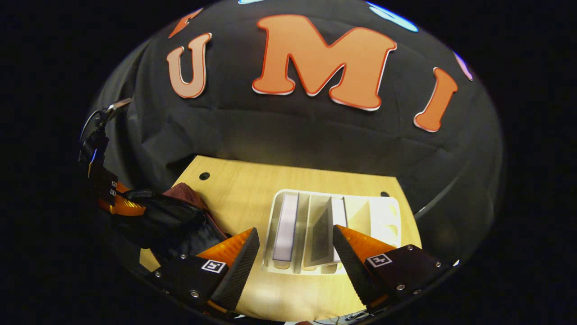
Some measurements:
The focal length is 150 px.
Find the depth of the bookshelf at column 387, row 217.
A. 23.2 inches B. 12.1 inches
B.

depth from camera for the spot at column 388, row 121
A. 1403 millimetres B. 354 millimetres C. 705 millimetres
B.

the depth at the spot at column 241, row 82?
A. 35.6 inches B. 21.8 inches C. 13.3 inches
C.

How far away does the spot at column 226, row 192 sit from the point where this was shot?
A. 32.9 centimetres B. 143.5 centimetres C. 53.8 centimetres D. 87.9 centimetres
C.

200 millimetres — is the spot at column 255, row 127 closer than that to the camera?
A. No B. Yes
A.

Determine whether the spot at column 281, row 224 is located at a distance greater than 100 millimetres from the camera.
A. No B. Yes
B.

